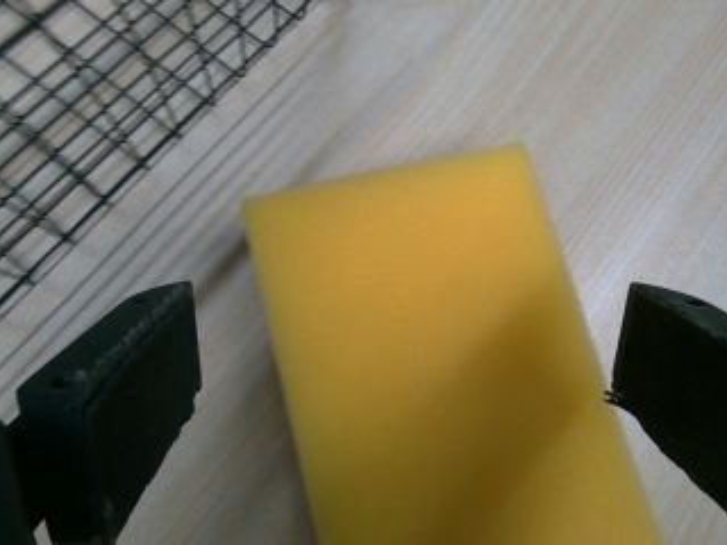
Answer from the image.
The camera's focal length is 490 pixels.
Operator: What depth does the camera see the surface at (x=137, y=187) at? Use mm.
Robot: 134
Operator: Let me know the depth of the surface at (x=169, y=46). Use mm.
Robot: 142
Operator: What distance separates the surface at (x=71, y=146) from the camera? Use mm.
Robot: 133
